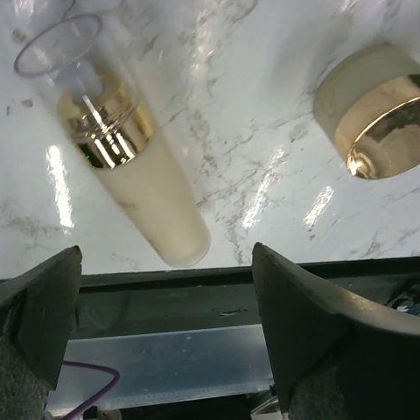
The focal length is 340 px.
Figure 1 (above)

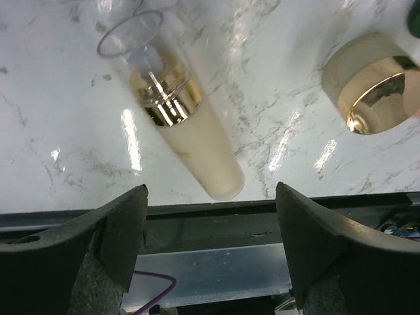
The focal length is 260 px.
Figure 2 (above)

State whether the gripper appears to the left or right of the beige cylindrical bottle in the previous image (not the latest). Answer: left
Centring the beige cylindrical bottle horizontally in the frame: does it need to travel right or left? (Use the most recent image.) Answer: left
